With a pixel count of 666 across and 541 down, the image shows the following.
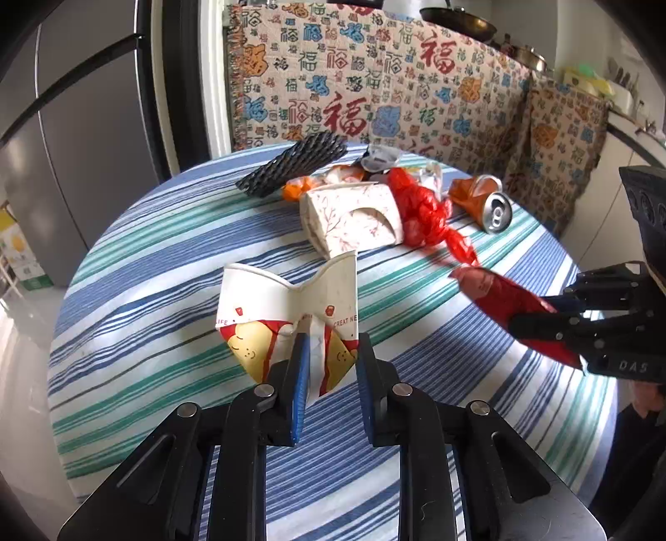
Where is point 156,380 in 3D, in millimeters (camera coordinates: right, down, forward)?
(-116, 70, 133)

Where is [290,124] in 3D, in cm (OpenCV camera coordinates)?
(-10.4, -39.2, 57.8)

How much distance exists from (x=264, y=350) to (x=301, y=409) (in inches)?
2.14

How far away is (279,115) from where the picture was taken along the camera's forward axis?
55.5 centimetres

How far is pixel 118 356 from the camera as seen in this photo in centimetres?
13.8

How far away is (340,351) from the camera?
12.2 centimetres

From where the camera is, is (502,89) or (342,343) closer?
(342,343)

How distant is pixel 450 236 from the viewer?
21.9cm

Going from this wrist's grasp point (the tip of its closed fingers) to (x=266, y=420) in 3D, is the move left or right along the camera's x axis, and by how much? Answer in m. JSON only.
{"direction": "left", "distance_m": 0.020}

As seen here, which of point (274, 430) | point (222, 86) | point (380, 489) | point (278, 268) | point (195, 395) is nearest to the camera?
point (274, 430)

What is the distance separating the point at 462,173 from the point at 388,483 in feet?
1.646

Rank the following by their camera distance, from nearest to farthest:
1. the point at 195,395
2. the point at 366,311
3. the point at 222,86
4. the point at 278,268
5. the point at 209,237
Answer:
the point at 195,395 < the point at 366,311 < the point at 278,268 < the point at 209,237 < the point at 222,86

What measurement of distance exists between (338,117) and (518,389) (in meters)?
0.681

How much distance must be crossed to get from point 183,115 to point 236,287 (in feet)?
1.862

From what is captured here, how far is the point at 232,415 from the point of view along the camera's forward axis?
0.066 meters

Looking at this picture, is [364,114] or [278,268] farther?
[364,114]

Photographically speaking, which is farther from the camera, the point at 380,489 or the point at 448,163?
the point at 448,163

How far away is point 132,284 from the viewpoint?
0.186m

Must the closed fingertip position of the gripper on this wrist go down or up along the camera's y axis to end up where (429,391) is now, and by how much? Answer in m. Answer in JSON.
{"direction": "down", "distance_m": 0.039}

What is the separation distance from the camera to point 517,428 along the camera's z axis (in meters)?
0.118

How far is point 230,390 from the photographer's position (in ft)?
0.453

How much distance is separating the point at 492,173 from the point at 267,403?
41.27 inches

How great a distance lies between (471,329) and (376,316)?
0.263 ft

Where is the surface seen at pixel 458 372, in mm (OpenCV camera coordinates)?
(89, 67, 154)

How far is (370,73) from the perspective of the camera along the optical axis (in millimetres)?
500

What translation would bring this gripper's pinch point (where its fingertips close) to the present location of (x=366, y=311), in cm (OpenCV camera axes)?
(2.6, -0.9, 5.8)

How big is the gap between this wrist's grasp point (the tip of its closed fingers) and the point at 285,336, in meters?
0.025
